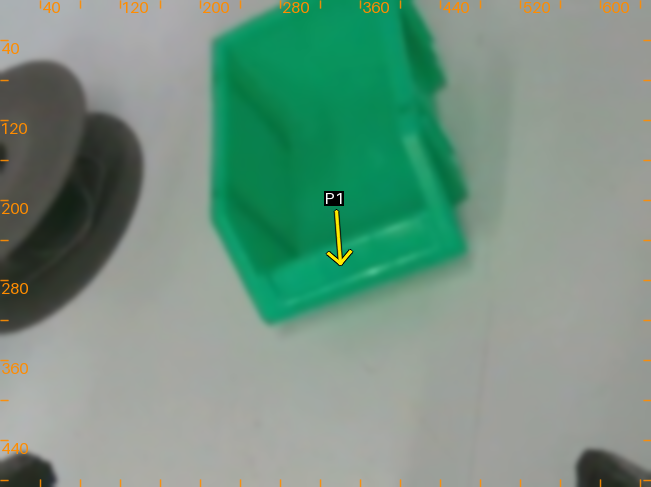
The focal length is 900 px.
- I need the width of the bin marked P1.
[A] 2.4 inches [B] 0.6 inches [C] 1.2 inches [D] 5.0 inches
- D
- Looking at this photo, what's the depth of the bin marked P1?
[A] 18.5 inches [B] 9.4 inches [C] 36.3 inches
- A
